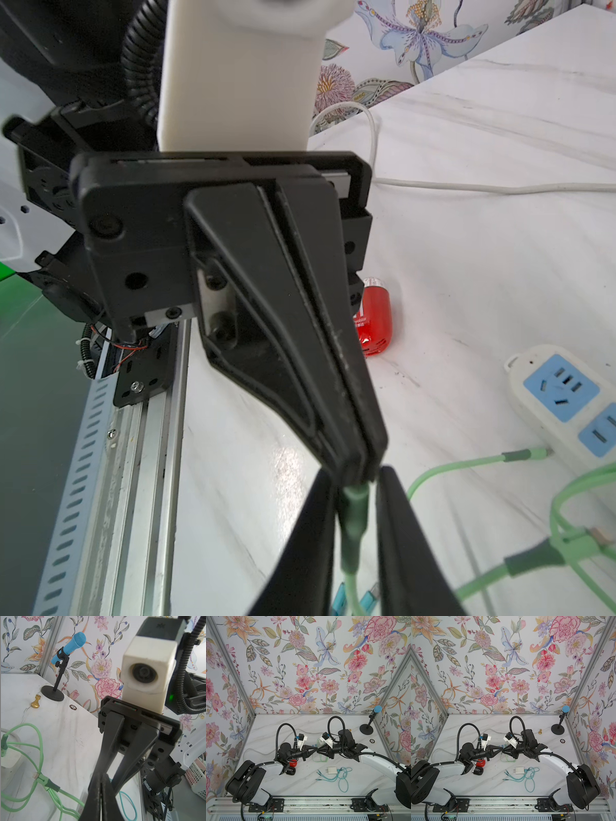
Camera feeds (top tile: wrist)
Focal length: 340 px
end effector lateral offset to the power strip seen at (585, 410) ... 14.6 cm right.
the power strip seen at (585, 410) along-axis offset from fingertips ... 10.5 cm.
